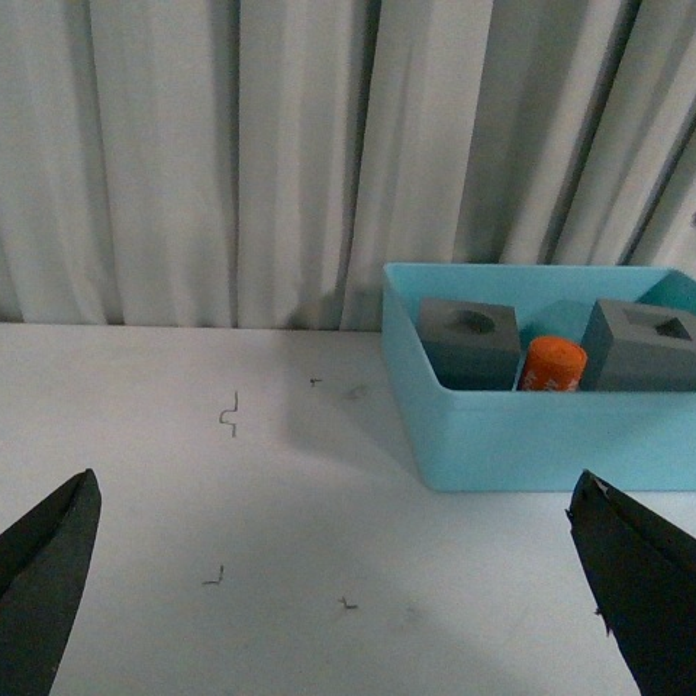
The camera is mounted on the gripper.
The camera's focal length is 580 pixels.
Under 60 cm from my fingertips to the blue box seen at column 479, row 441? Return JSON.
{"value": true}
